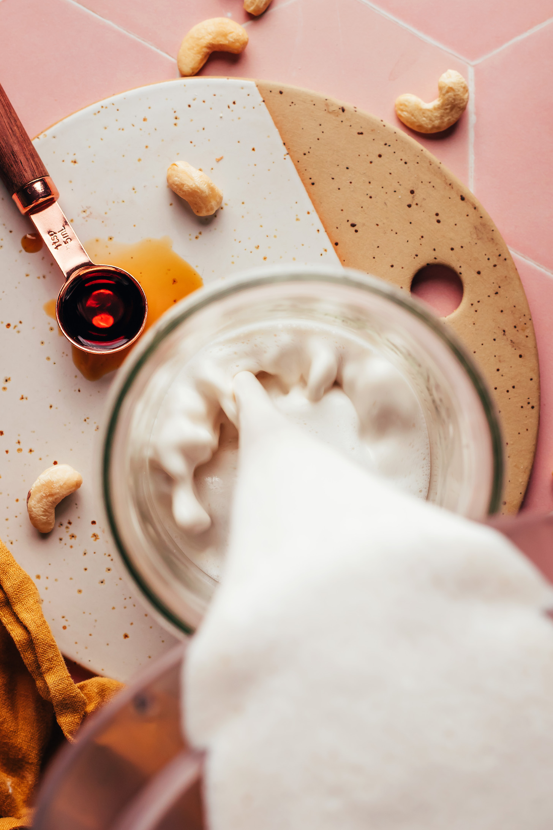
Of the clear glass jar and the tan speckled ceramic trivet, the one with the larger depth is the tan speckled ceramic trivet.
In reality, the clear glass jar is 3.8 inches wide.
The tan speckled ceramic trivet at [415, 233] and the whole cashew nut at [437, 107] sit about 1.9 inches from each other.
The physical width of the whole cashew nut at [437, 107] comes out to 0.7 inches.
